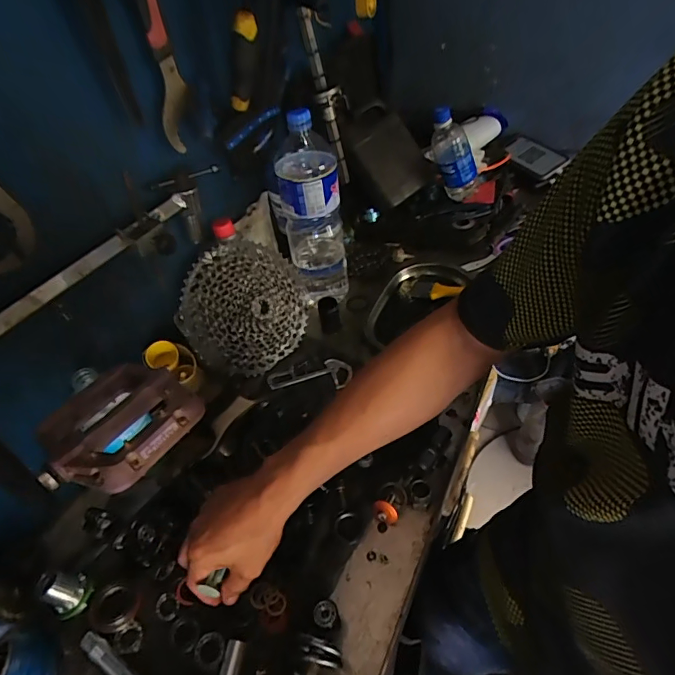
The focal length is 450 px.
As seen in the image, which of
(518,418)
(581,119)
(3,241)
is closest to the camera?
(3,241)

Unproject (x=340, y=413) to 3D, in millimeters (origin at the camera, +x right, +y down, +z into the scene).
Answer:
(3, 74, 440)

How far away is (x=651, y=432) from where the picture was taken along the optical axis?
0.239 metres

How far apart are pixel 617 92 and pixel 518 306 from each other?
0.930m

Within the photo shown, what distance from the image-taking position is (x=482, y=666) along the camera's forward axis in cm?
60.5

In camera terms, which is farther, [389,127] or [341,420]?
[389,127]

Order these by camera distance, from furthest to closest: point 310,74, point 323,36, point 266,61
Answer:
point 323,36 > point 310,74 > point 266,61

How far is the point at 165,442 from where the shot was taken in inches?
12.08

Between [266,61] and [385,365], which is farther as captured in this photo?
[266,61]

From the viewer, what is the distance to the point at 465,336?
40.8 centimetres

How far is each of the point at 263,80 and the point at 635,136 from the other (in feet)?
1.789

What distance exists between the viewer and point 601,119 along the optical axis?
3.257 feet

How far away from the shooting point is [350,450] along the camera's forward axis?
0.439m

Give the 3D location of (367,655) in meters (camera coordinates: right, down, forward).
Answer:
(0.029, 0.306, 0.435)

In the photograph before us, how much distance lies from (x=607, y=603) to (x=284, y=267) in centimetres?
55.9

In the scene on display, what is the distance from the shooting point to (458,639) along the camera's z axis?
603 millimetres

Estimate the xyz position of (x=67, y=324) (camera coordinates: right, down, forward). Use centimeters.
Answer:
(-29.6, -1.5, 49.5)

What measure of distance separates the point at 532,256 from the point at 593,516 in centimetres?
17.5

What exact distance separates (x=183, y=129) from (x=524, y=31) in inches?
28.58

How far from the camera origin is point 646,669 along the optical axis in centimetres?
28.1

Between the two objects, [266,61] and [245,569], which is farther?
[266,61]

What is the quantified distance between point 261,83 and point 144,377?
47.5 centimetres

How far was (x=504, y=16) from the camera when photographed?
2.907ft
